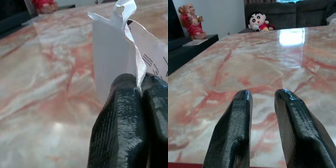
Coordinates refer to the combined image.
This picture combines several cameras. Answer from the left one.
Which of these two is further from the camera: the surface at (76, 18), the surface at (40, 160)?
the surface at (76, 18)
What's the distance from my viewpoint to the surface at (151, 100)?
6.8 centimeters
Which object lies further away from the lens, the surface at (62, 67) or the surface at (1, 137)?
the surface at (62, 67)
How far from the camera would you say the surface at (54, 93) is?
32.0 centimeters
how far away is the surface at (76, 18) from the surface at (62, 67)
41.3 centimeters
Depth of the surface at (47, 121) from the viewer?
26.5 centimeters
